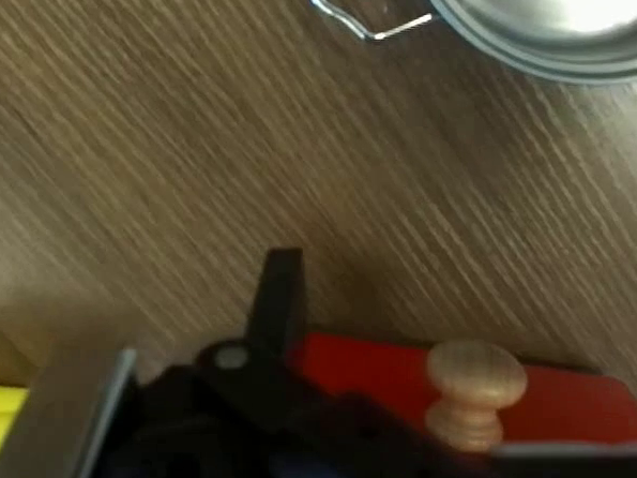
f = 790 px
(1) Quick one: the spot at pixel (149, 292) nearer the lens than the spot at pixel (161, 418)? Return a boolean.
Solution: false
(2) Which has more distance from the camera: the spot at pixel (352, 263) or the spot at pixel (269, 271)?
Solution: spot at pixel (352, 263)
(3) Which is nearest the camera out of the spot at pixel (408, 95) and the spot at pixel (322, 471)?
Solution: spot at pixel (322, 471)
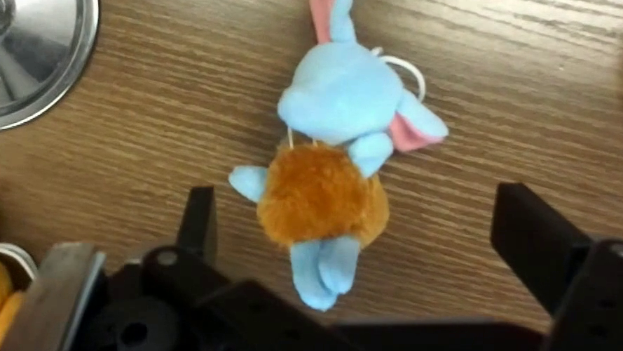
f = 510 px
(4) Quick one: the worktop seen at (158, 99) nearer the lens than the spot at pixel (338, 222)? Return a boolean.
Solution: false
(5) Which has more distance from the camera: the plush toy seen at (321, 193) or the spot at pixel (273, 342)?
Solution: plush toy seen at (321, 193)
(6) Which is nearest the camera out of the spot at pixel (531, 154) and the spot at pixel (226, 312)?
Solution: spot at pixel (226, 312)
